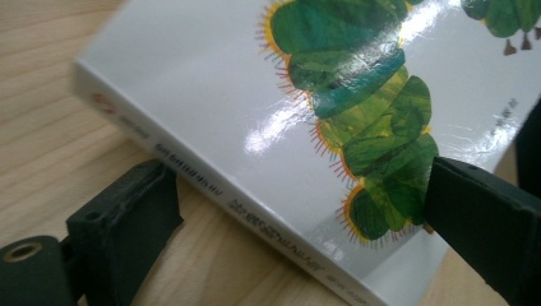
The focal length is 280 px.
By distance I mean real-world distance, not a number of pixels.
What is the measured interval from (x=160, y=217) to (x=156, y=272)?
0.024 metres

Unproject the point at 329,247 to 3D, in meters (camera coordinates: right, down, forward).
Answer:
(0.017, 0.027, 0.079)

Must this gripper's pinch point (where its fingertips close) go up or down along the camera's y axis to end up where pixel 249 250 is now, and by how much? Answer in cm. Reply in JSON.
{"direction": "down", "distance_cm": 3.0}

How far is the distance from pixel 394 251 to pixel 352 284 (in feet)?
0.057

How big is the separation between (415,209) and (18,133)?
0.444 ft

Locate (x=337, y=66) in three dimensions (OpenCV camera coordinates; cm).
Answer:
(2.1, -2.7, 8.7)

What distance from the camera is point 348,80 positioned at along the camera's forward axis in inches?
3.47

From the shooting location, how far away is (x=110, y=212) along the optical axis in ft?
0.177

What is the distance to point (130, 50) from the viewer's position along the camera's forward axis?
0.068m

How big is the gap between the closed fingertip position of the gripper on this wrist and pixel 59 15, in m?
0.128

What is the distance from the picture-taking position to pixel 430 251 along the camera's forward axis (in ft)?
0.303

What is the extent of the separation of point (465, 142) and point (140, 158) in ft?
0.405

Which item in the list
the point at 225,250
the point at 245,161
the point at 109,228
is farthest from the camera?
the point at 225,250

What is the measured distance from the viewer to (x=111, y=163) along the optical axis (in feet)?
0.324

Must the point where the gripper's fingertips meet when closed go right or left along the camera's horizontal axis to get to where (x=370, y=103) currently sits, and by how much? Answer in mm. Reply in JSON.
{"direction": "right", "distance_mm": 22}

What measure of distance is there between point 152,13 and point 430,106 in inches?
3.75

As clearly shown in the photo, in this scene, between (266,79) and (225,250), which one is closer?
(266,79)

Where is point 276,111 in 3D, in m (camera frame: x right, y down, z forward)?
(0.002, -0.012, 0.078)

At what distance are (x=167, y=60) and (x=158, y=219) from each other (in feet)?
0.137

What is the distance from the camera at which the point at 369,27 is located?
3.71 inches

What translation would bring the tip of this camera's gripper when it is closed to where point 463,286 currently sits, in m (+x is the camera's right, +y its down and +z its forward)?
(0.086, 0.060, 0.024)

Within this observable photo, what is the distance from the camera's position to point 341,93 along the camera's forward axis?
0.284 feet

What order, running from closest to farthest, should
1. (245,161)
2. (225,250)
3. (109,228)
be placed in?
(109,228) → (245,161) → (225,250)

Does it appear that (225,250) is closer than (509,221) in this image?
No

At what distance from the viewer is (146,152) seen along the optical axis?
0.103 meters

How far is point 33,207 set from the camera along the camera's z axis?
82 mm

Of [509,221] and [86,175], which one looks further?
[86,175]
